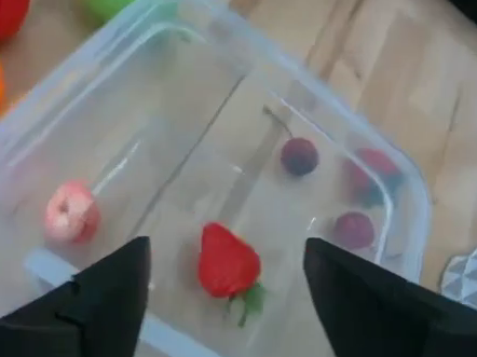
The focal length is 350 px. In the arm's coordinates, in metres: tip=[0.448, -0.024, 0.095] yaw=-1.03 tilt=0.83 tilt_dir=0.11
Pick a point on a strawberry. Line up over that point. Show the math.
Strawberry: pixel (228, 261)
Where the gripper would land: (151, 284)
Offset right in the picture ~ 0.028 m
Offset up in the picture ~ 0.009 m
Picture right, in the arm's axes = (cos(yaw), sin(yaw)) = (cos(-1.03), sin(-1.03)) = (0.515, -0.857)
Picture up, in the arm's axes = (-sin(yaw), cos(yaw)) = (0.857, 0.515)
Move = offset right * picture right + offset up * picture up = 0.028 * (0.515, -0.857) + 0.009 * (0.857, 0.515) = (0.022, -0.019) m
Target = tip + move = (0.448, -0.024) + (0.022, -0.019) = (0.470, -0.043) m
Distance to move = sqrt(0.022**2 + (-0.019)**2) = 0.029 m
Lined up before the move (within 0.02 m)? 0.029 >= 0.02, so no
